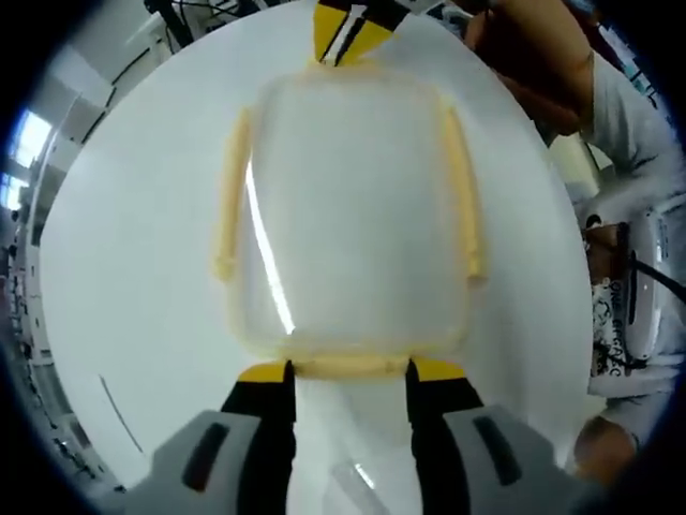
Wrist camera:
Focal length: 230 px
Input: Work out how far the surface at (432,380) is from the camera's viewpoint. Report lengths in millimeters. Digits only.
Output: 72
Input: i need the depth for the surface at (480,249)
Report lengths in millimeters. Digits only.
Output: 124
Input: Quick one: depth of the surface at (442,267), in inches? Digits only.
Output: 4.9
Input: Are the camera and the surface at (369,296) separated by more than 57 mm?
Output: Yes
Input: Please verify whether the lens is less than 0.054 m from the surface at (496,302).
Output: No
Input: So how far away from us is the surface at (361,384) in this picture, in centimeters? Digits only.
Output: 11.8
